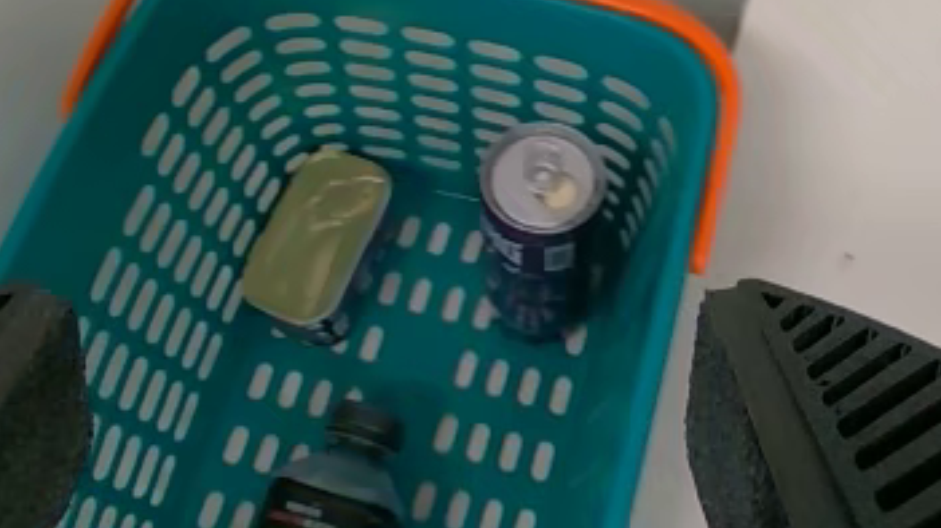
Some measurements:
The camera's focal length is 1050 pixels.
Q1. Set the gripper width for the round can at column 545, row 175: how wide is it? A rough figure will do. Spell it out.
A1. Five centimetres

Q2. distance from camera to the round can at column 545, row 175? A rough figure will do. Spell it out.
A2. Forty-six centimetres

